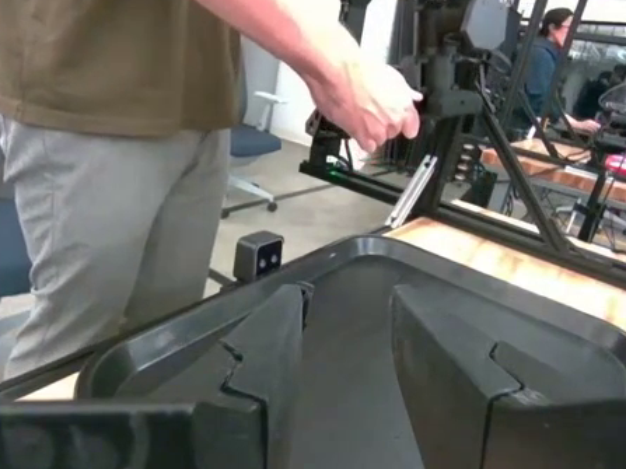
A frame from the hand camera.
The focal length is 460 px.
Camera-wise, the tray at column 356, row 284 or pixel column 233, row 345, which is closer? Pixel column 233, row 345 sits closer.
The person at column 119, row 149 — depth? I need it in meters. About 0.511 meters.
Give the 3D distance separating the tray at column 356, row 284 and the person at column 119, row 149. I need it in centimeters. ~30.6 centimeters
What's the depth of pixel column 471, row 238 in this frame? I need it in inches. Somewhere near 28.6 inches.
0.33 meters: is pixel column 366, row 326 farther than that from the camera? yep
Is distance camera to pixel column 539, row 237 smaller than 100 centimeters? yep
